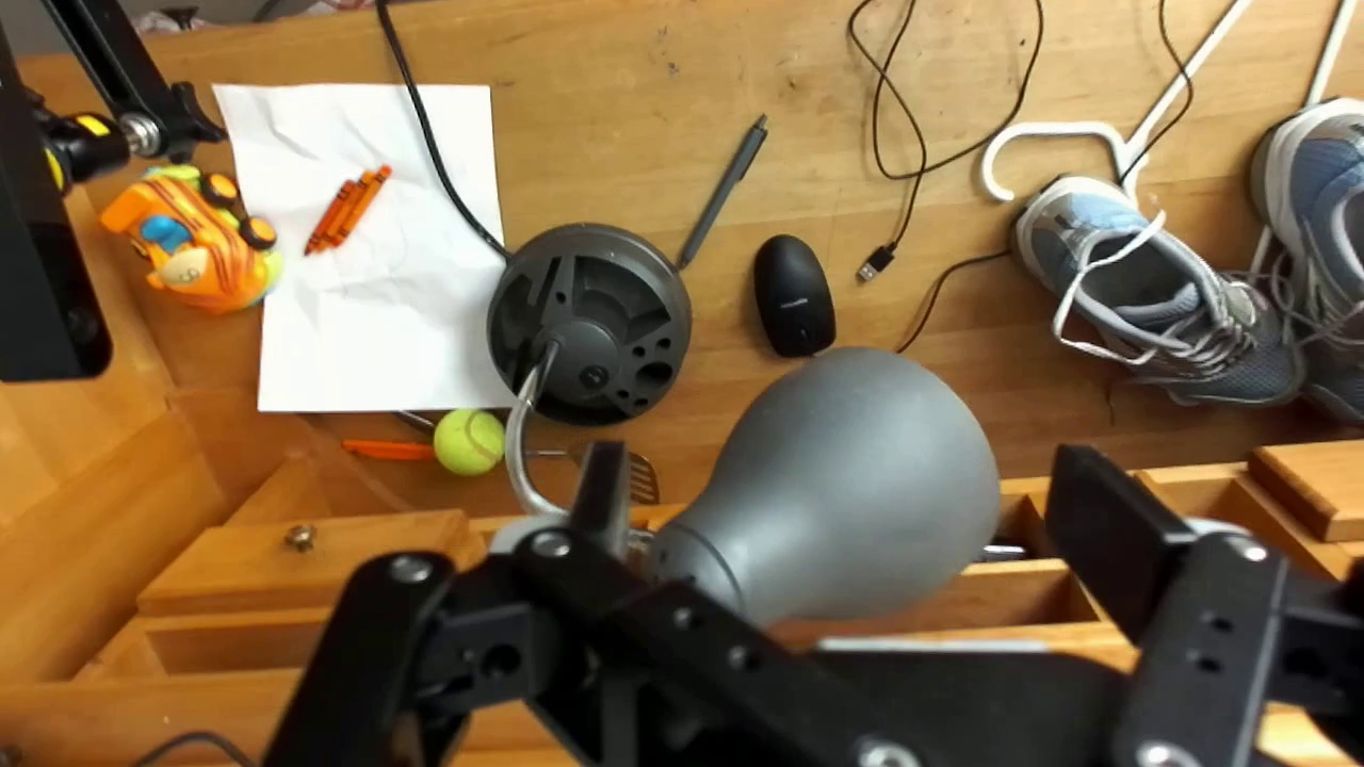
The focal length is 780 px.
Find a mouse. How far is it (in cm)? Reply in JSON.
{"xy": [795, 296], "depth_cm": 63.9}
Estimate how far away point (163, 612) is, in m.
0.543
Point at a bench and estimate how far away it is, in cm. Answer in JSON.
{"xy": [629, 75], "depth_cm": 59.1}
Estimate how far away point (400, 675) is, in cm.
8.8
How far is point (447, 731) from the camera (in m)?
0.109
